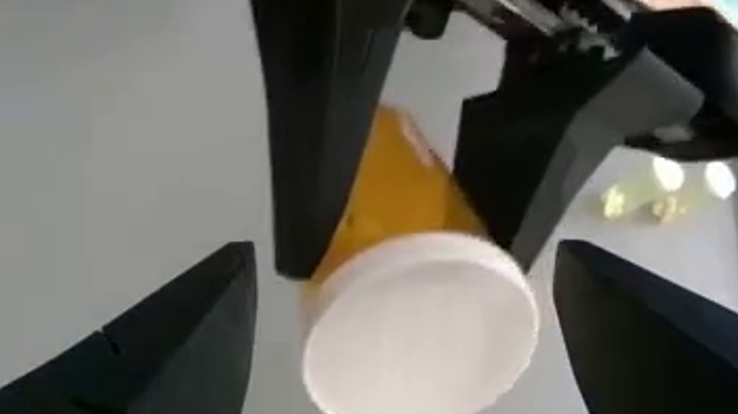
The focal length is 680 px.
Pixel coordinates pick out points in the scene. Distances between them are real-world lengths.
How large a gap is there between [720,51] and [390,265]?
0.110m

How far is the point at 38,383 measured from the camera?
2.51 inches

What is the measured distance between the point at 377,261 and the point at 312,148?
1.11 inches

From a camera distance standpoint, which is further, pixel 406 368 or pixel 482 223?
pixel 482 223

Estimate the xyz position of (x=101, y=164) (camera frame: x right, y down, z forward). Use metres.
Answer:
(-0.142, -0.022, 0.360)

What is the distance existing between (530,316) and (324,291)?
0.037 metres

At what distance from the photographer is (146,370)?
0.066m

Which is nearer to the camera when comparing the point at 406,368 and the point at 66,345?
the point at 406,368

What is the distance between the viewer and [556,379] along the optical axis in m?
0.429

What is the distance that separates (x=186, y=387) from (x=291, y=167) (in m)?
0.070

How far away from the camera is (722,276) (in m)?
0.534

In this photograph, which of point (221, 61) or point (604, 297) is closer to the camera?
point (604, 297)

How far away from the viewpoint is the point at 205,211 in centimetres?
37.5

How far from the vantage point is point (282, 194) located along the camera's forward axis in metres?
0.138

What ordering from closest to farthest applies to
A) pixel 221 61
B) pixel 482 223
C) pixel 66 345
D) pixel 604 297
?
pixel 604 297 → pixel 482 223 → pixel 66 345 → pixel 221 61

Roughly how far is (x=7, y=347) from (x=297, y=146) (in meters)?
0.239

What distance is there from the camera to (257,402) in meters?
0.345

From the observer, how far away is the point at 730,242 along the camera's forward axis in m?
0.555

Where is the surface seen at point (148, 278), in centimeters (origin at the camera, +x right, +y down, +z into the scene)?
(-11.1, 3.6, 34.6)

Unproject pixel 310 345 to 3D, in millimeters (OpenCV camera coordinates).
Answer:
(-10, 24, 119)

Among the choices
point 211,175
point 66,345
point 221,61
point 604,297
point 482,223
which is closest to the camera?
point 604,297

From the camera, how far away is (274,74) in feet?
0.487

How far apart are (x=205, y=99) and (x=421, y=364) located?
12.30 inches
